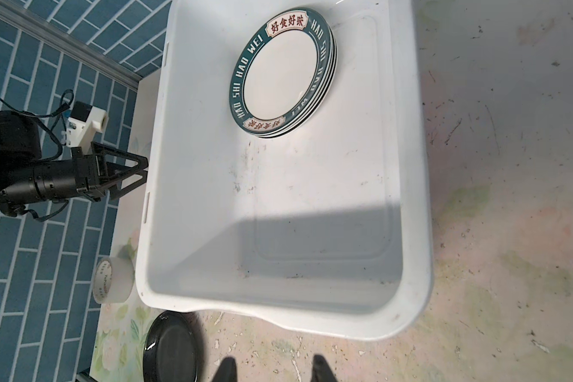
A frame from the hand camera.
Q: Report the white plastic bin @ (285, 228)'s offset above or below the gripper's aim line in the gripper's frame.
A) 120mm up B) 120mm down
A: B) 120mm down
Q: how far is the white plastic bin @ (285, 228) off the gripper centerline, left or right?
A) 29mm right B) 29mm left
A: A) 29mm right
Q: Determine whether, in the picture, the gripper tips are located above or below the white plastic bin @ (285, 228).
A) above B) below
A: B) below
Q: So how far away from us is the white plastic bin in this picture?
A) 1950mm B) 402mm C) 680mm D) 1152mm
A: B) 402mm
